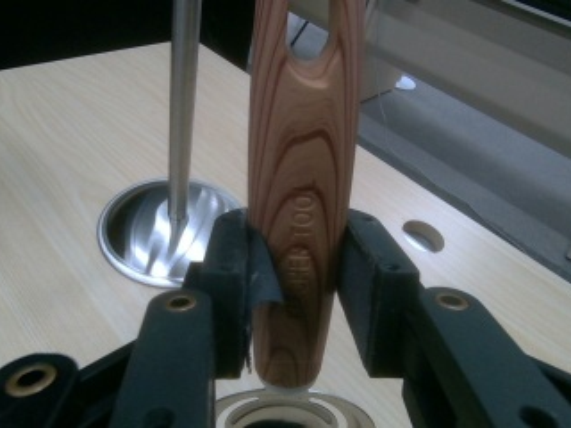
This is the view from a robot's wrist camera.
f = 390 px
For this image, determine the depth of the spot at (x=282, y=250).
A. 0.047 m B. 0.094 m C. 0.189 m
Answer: B. 0.094 m
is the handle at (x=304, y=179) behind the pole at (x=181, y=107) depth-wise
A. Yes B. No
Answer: B. No
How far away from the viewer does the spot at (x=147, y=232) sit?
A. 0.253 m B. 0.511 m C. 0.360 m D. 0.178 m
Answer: C. 0.360 m
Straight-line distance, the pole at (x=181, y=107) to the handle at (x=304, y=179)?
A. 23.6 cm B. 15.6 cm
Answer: A. 23.6 cm
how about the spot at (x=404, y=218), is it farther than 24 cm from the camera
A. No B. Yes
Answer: B. Yes
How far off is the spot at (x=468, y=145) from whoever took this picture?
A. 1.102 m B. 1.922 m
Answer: B. 1.922 m
